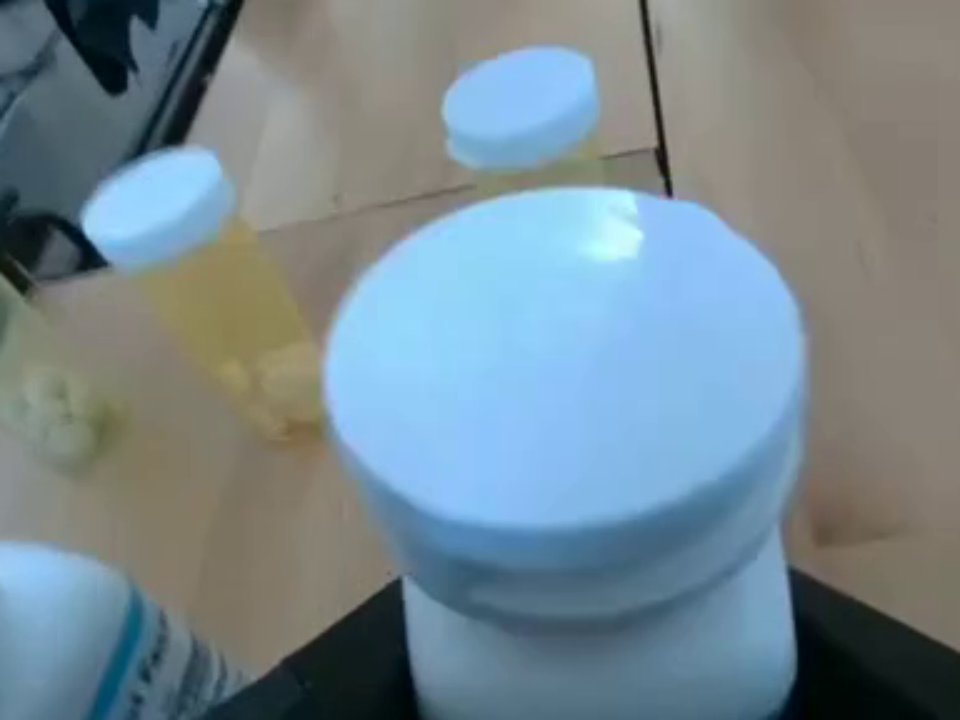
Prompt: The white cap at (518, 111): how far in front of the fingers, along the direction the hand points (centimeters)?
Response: 4.6 centimeters.

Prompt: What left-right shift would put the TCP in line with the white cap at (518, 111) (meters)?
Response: Left 0.013 meters.

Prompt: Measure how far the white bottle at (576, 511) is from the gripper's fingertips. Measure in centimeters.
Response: 5.6 centimeters.

